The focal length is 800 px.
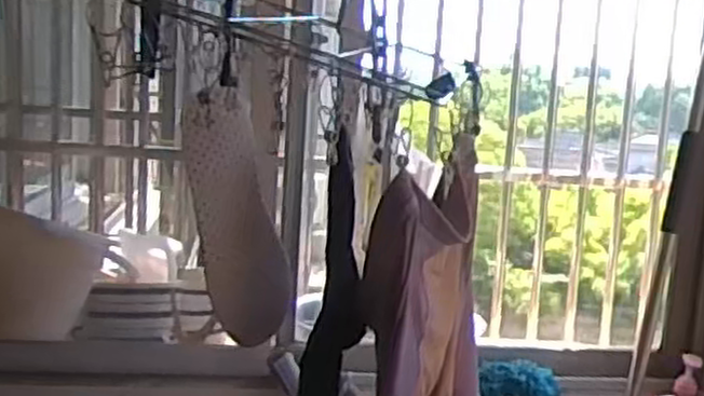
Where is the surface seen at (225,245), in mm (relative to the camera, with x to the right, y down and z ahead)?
(-107, 40, 671)

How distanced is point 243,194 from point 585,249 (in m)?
1.526

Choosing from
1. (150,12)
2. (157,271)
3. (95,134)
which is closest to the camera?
(150,12)

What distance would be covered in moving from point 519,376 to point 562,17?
37.79 inches

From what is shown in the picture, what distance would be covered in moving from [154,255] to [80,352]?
9.23 inches

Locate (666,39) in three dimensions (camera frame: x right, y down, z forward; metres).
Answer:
(0.778, -0.392, 2.005)

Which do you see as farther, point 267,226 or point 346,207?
point 267,226

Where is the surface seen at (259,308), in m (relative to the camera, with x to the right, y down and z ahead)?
(-0.084, 0.101, 0.730)

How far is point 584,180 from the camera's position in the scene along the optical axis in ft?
6.613

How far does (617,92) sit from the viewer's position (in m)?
2.032

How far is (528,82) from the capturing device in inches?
77.55

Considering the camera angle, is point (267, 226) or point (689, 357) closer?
point (267, 226)

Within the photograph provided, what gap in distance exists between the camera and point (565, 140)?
201.3cm

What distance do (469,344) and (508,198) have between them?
47.16 inches

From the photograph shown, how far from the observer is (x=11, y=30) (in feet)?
5.832

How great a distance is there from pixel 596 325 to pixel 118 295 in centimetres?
118.6

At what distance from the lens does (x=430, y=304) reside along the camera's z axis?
0.741 metres

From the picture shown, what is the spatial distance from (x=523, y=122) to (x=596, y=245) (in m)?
0.368

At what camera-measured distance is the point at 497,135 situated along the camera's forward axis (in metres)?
1.955

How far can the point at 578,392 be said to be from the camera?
1.369 metres

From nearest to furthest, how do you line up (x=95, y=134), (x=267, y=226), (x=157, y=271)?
1. (x=267, y=226)
2. (x=157, y=271)
3. (x=95, y=134)

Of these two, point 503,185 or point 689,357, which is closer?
point 689,357

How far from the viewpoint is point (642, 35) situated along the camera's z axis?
1997mm
